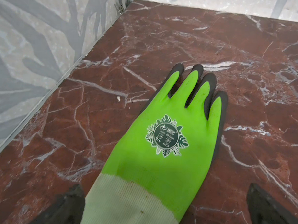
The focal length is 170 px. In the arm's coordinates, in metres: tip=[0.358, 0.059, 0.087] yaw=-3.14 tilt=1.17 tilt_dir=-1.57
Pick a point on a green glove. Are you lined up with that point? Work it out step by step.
Green glove: pixel (160, 135)
Where the gripper would land if lowered straight down: (164, 213)
Offset right in the picture: about -0.004 m
Offset up in the picture: about 0.067 m
Picture right, in the arm's axes = (cos(yaw), sin(yaw)) = (cos(-3.14), sin(-3.14)) = (-1.000, -0.002)
Picture up, in the arm's axes = (-sin(yaw), cos(yaw)) = (0.002, -1.000)
Move = offset right * picture right + offset up * picture up = -0.004 * (-1.000, -0.002) + 0.067 * (0.002, -1.000) = (0.004, -0.067) m
New position = tip + move = (0.358, 0.059) + (0.004, -0.067) = (0.362, -0.008) m
Distance to move = sqrt(0.004^2 + (-0.067)^2) = 0.067 m
Lined up (within 0.02 m)? 0.067 >= 0.02, so no
